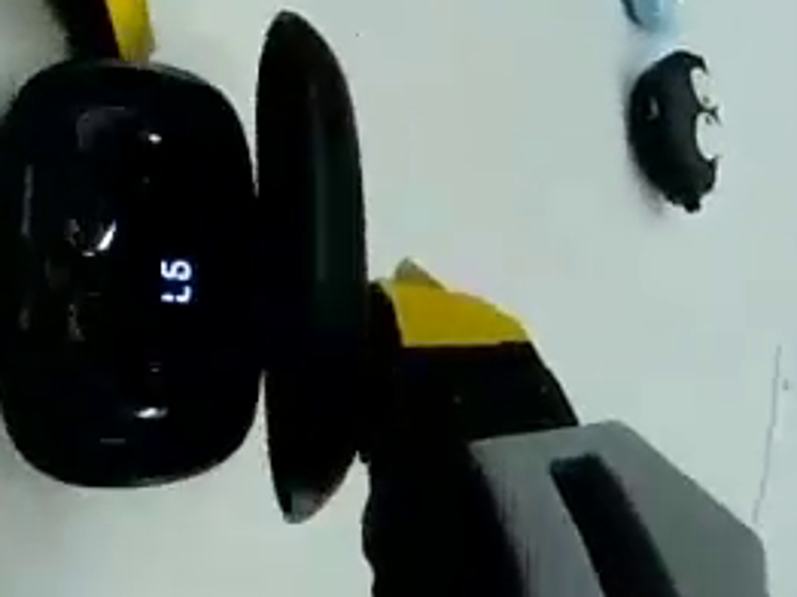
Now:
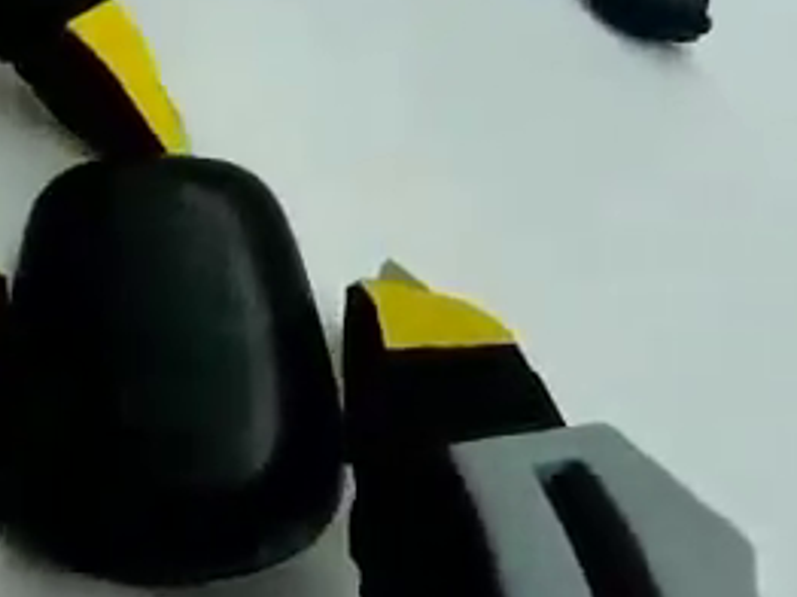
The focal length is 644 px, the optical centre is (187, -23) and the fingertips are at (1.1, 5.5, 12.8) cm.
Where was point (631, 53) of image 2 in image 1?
[632, 180]
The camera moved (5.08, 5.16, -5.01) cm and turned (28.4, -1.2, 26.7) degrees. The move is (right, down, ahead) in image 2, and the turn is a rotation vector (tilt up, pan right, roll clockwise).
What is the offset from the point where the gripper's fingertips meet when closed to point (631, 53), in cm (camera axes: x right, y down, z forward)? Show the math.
In image 1: (632, 180)
Lens distortion: too large to triangulate
Depth ≈ 21.9 cm
Right of the camera ≈ 18.3 cm
Down from the camera ≈ 3.1 cm
Offset = (right, down, depth) - fingertips = (18.3, 3.1, 21.9) - (1.1, 5.5, 12.8) = (17.2, -2.4, 9.1) cm
Between the fingers? no
